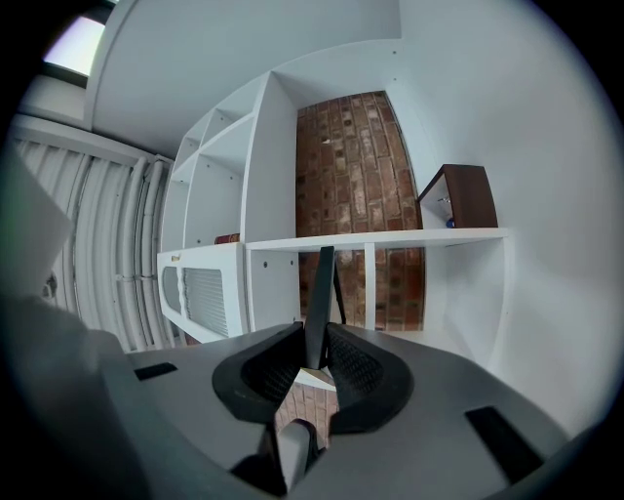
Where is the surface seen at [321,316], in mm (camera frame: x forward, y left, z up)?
(107, -5, -52)

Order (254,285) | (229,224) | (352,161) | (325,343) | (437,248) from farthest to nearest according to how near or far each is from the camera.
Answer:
(229,224), (352,161), (437,248), (254,285), (325,343)

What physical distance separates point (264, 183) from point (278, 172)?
3.67 inches

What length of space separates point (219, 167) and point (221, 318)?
60.3cm

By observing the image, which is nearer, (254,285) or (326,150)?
(254,285)

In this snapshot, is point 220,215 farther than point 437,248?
Yes

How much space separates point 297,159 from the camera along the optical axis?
0.613m

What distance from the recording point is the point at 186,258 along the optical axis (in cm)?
36.8

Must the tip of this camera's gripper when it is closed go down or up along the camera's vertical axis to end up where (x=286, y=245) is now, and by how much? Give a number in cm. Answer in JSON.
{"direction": "up", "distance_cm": 5.9}

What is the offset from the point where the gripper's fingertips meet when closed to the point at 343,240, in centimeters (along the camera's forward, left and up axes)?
(12.0, -5.1, 6.6)

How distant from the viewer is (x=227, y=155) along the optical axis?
19.07 inches

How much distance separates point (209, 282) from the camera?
33.0 centimetres

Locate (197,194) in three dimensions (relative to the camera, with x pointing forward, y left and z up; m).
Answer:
(0.449, 0.443, 0.203)

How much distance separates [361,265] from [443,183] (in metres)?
0.350

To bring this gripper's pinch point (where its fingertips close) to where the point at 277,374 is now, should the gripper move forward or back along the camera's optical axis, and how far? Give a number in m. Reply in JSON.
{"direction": "back", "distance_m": 0.037}

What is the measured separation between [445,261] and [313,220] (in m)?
0.467

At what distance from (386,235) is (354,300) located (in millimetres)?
367

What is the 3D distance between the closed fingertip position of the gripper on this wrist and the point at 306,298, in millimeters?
484

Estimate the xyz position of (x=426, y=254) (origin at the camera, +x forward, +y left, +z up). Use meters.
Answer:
(0.364, -0.319, -0.016)

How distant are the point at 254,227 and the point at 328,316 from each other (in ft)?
0.955

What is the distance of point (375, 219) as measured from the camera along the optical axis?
49.2cm

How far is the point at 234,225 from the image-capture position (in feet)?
2.030

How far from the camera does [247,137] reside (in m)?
0.410

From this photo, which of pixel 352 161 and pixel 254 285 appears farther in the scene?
pixel 352 161

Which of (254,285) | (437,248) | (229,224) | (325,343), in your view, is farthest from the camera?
(229,224)

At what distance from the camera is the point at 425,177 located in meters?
0.366

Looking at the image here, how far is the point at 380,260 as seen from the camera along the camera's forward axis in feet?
1.576
